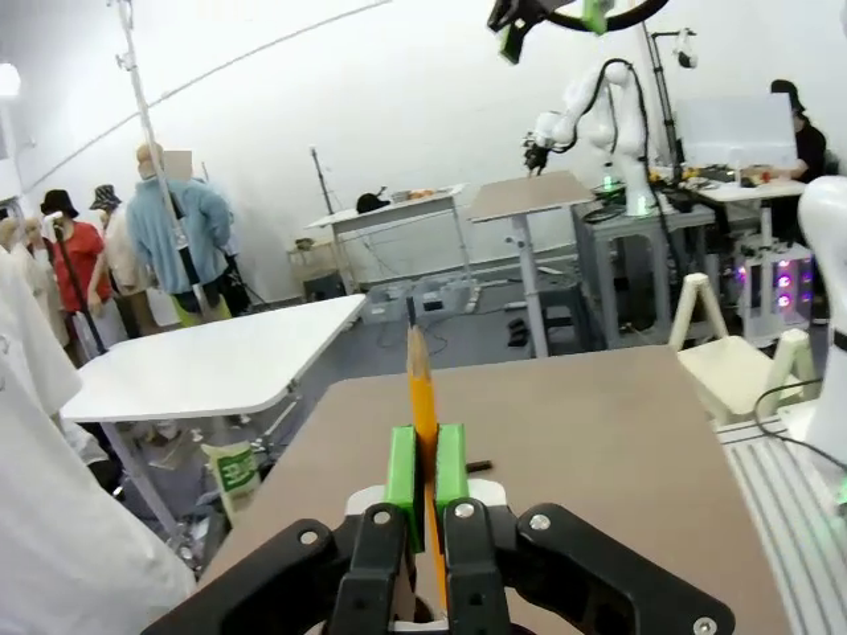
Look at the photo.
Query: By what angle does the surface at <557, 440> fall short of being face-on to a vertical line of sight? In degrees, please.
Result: Around 0 deg
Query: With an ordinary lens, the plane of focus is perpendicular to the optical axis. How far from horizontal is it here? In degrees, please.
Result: Around 69 deg
